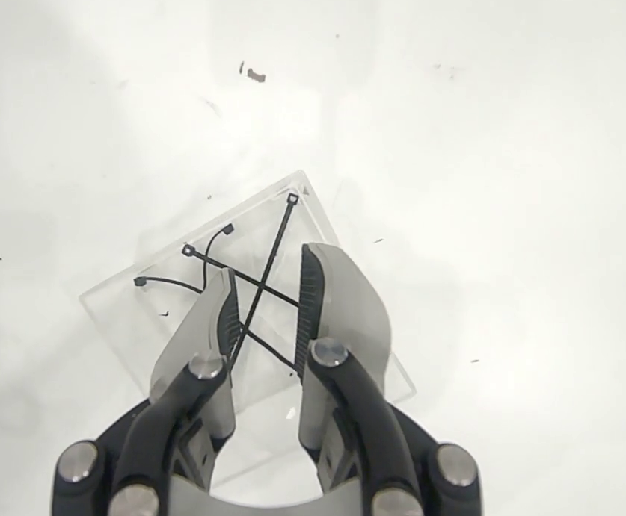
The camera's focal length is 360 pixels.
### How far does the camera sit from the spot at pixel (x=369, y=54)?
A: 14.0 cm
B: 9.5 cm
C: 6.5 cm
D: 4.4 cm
A

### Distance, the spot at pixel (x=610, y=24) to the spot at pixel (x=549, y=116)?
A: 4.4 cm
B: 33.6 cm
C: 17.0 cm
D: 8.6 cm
A

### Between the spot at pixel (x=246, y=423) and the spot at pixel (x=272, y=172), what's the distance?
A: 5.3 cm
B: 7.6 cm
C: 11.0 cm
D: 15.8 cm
C

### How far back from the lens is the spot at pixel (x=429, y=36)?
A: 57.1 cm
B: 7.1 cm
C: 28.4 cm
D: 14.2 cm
D

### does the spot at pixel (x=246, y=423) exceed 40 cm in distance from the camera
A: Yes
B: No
B

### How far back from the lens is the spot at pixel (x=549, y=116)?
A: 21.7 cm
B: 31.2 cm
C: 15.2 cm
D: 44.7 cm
C

